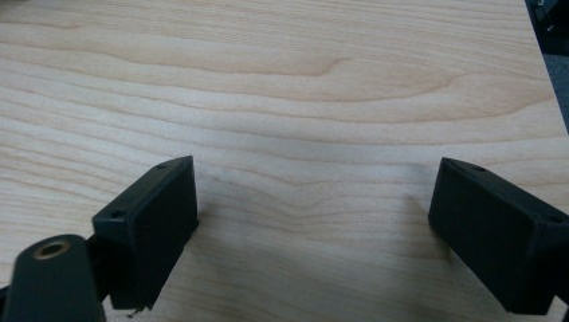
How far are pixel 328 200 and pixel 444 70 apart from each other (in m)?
0.084

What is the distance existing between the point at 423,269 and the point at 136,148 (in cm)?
11.3

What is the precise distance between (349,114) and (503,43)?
3.50 inches

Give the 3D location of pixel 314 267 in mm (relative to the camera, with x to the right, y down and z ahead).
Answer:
(10, 34, 94)

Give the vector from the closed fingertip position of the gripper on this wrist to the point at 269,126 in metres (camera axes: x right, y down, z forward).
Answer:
(-0.015, -0.020, 0.007)

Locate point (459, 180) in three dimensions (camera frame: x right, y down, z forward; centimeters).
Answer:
(4.7, 0.5, 7.7)

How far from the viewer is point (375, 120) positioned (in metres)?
0.120

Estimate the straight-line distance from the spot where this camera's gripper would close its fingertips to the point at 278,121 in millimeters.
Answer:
26

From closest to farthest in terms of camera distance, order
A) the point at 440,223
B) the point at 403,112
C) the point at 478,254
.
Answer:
1. the point at 478,254
2. the point at 440,223
3. the point at 403,112

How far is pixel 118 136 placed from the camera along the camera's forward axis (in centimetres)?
11.7

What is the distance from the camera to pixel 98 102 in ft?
0.411

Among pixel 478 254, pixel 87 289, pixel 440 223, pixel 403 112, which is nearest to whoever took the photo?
pixel 87 289

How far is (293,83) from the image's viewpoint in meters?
0.129

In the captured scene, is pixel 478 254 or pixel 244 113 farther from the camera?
pixel 244 113

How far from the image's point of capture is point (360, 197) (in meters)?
0.105

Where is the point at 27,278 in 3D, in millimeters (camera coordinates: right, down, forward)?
(-43, 20, 49)

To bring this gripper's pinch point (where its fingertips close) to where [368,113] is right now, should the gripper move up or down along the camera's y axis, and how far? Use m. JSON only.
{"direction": "up", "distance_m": 0.026}

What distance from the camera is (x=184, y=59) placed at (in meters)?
0.137

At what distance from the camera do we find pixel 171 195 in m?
0.074

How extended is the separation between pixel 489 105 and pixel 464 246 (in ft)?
0.251

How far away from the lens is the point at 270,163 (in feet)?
0.365

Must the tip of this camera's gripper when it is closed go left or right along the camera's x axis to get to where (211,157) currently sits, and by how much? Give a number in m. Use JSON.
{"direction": "left", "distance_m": 0.037}

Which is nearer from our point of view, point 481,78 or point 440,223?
point 440,223

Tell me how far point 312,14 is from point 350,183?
95 millimetres

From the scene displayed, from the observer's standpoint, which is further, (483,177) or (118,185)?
(118,185)

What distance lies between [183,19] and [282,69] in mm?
62

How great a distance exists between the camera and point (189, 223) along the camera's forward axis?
0.296ft
